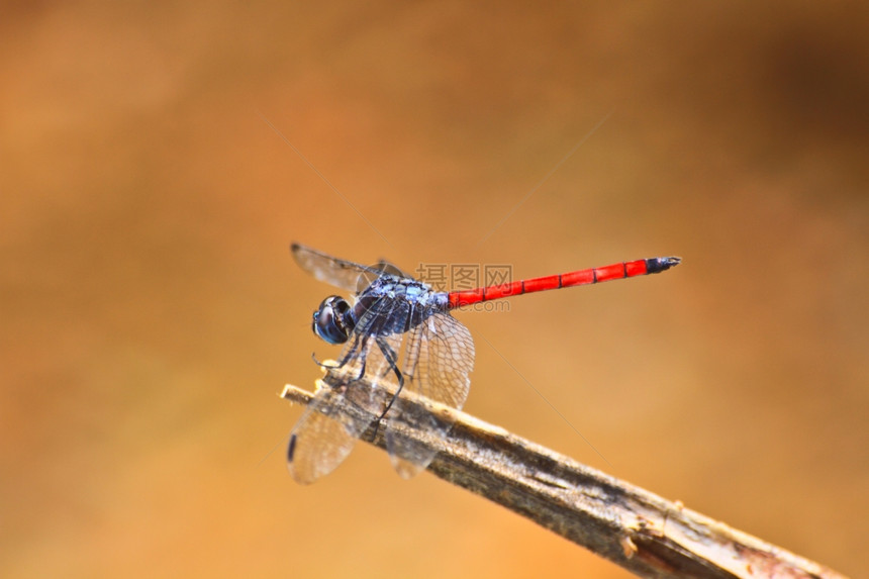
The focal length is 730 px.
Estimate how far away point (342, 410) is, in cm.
6.7
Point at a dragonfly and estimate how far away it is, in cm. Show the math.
Position in the image: (399, 356)
Edge pixels: (290, 435), (678, 259)
Span in pixels = sqrt((678 - 290)**2 + (435 - 259)**2) = 426 px
Actual span ~ 4.2 cm
Distance from the camera = focal length * actual span / span in pixels = 730 * 4.2 / 426 = 7.2 cm
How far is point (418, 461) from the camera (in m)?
0.06
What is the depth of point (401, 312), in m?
0.08
